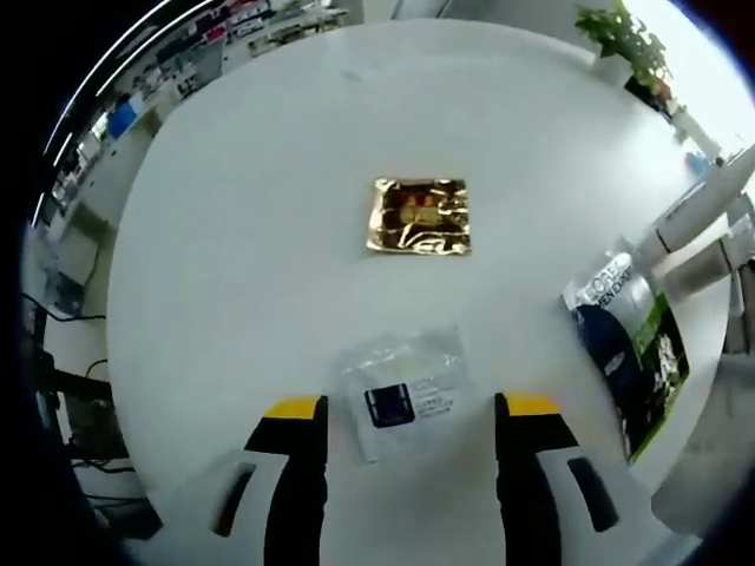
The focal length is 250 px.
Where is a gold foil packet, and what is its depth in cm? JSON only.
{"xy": [420, 217], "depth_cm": 15.6}
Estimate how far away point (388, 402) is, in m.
0.12
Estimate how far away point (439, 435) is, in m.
0.11
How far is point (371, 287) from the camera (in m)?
0.14
